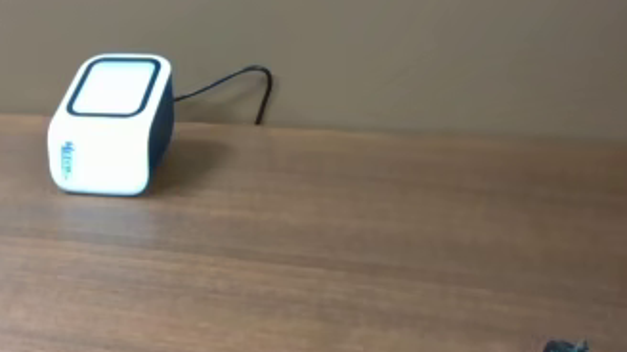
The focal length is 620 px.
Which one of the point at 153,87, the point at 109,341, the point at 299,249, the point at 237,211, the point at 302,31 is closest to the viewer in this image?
the point at 109,341

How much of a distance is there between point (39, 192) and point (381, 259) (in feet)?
0.96

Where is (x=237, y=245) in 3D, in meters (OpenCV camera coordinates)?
(-0.056, 0.050, 0.449)

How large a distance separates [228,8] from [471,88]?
24.4 cm

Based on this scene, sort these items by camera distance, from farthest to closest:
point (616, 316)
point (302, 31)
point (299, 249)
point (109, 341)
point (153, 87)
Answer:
point (302, 31), point (153, 87), point (299, 249), point (616, 316), point (109, 341)

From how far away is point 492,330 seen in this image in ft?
1.25

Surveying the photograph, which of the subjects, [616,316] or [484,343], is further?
[616,316]

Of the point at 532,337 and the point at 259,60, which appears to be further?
the point at 259,60

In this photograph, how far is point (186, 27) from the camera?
60.4cm

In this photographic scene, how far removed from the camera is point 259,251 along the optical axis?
44.5 cm

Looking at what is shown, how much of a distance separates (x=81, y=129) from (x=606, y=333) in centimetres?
39.4

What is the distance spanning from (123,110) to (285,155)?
0.512 ft

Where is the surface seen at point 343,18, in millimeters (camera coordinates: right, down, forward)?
(26, -149, 585)

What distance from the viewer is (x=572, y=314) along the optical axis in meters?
0.40

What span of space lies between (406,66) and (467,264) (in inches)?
9.15

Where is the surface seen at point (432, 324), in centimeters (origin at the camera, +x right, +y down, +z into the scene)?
(6.9, 8.7, 38.5)

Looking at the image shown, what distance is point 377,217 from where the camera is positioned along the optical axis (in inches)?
19.18

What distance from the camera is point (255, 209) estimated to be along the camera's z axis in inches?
19.49

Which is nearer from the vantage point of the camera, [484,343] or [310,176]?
[484,343]

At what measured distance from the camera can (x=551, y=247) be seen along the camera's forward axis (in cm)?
45.7

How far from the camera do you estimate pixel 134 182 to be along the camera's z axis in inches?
19.75

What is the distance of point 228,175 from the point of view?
543mm

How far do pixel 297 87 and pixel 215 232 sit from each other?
0.21 metres
